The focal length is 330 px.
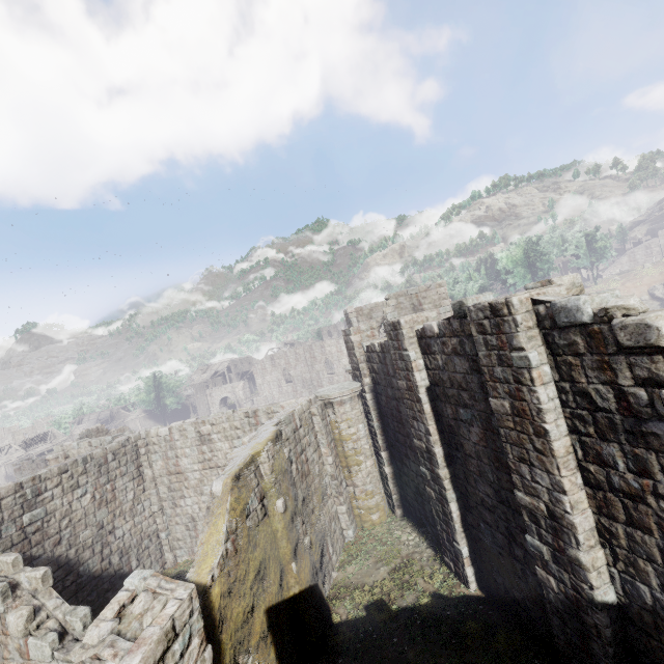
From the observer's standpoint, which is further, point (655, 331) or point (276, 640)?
point (276, 640)

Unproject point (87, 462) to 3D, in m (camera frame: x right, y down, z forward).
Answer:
(-10.58, 5.64, 14.38)

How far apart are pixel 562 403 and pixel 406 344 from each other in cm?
462

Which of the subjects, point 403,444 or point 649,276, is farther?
point 649,276

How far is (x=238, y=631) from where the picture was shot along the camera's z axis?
7.07m

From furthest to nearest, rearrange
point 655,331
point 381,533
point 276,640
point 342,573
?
point 381,533, point 342,573, point 276,640, point 655,331

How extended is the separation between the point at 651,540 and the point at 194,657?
25.0ft

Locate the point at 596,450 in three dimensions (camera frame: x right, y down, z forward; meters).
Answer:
(4.43, 1.99, 5.57)

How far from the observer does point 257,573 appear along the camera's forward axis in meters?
8.13

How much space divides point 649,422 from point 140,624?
8.45 metres

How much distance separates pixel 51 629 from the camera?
19.8ft

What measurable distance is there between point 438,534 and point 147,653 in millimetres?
10064

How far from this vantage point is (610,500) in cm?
554

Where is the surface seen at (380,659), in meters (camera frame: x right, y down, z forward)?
(1.27, 8.65, 8.77)

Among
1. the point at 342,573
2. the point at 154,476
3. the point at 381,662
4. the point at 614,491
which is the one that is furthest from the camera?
the point at 154,476

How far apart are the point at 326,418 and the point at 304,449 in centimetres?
250

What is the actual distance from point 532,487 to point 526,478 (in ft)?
0.55

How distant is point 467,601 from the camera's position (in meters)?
9.63

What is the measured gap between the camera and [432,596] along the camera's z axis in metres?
10.1

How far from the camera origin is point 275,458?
977cm

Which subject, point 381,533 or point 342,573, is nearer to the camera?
point 342,573

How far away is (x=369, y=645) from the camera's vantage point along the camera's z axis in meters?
9.27

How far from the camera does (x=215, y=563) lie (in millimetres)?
6980
